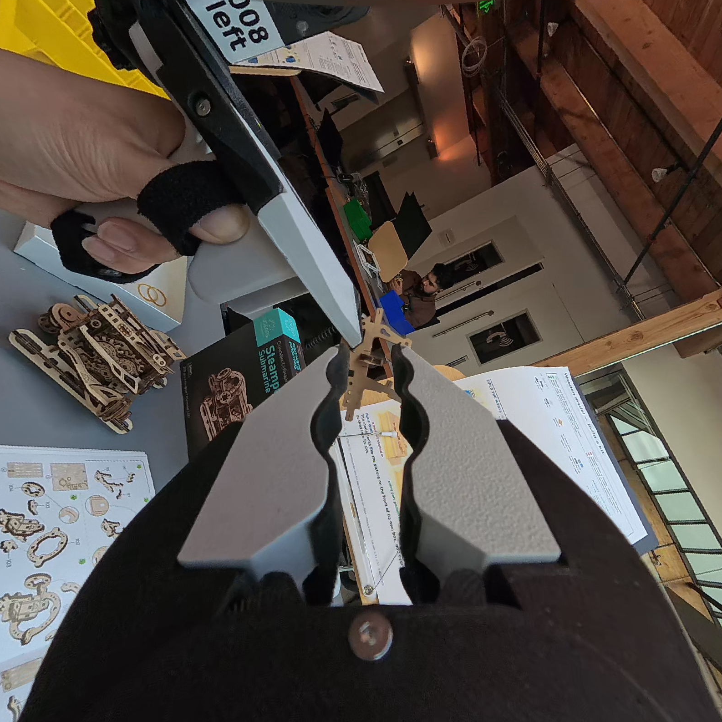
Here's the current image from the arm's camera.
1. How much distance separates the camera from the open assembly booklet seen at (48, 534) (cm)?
about 29.3 cm
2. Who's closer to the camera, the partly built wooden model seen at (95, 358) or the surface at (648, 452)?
the partly built wooden model seen at (95, 358)
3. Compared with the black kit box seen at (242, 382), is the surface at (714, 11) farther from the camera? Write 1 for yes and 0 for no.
1
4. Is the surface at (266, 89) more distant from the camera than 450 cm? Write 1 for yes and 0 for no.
0
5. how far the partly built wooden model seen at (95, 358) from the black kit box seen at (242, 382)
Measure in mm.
about 145 mm
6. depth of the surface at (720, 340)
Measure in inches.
about 115.8 in
